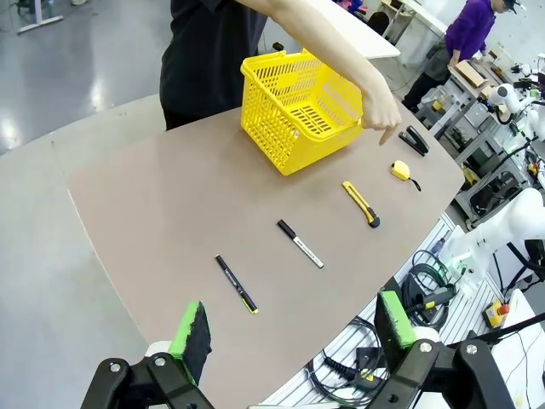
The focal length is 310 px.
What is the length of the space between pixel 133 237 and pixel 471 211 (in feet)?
8.791

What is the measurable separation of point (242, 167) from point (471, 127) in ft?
10.301

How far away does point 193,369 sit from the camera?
0.110m

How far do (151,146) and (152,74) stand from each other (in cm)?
171.3

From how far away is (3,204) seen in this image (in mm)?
1217

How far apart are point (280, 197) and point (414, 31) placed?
3896 mm

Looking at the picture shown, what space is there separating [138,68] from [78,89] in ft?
1.598

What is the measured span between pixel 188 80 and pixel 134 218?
44.6cm

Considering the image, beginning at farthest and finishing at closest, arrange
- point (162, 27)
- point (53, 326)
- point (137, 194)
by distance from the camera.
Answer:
1. point (162, 27)
2. point (53, 326)
3. point (137, 194)

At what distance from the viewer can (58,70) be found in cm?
178.2

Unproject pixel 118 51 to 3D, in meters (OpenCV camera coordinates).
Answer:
(-1.232, -1.268, 2.066)

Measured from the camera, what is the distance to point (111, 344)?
3.707ft

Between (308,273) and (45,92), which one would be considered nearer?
(308,273)

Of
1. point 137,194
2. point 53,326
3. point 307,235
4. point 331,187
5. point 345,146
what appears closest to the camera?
point 137,194

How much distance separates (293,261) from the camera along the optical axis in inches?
25.26

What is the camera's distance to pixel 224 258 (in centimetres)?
59.7

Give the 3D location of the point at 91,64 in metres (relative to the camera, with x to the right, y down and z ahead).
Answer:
(-1.374, -1.102, 1.906)

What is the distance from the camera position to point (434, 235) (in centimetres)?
103.4

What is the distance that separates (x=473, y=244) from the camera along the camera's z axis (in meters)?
0.906

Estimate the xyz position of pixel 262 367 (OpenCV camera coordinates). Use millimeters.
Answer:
(-15, 291, 513)

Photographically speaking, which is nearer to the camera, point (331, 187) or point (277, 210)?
point (277, 210)

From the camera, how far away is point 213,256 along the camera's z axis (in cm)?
59.1

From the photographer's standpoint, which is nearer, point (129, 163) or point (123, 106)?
point (129, 163)
